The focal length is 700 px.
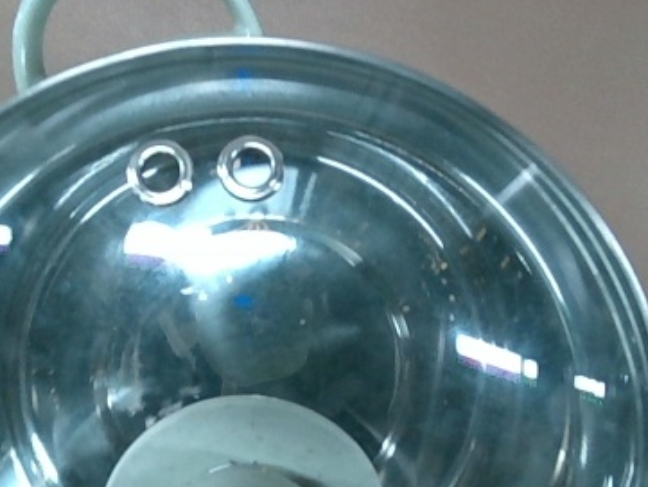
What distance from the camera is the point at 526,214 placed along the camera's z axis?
20.1cm

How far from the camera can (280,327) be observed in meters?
0.22

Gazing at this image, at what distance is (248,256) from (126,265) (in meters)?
0.04

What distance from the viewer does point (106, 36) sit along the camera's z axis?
309mm

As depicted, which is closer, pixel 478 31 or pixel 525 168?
pixel 525 168

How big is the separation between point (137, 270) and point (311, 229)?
0.183 feet

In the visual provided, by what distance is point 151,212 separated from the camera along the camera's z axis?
21.0cm

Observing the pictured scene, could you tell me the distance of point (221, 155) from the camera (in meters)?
0.20

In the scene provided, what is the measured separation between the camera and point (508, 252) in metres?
0.21

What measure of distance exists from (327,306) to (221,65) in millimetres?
83

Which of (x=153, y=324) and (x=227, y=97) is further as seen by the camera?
(x=153, y=324)

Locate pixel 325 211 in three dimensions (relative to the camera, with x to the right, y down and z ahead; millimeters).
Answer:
(0, -10, 217)

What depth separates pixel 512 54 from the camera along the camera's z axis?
0.33m

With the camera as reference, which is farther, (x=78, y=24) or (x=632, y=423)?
(x=78, y=24)

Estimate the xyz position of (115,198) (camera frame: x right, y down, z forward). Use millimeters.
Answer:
(-62, -13, 206)

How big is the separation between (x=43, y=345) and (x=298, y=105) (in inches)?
4.30

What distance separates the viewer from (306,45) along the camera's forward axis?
0.18m

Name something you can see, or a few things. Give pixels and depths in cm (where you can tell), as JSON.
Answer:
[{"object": "whole pot", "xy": [602, 243], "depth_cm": 19.7}, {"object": "clear lid", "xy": [458, 306]}]
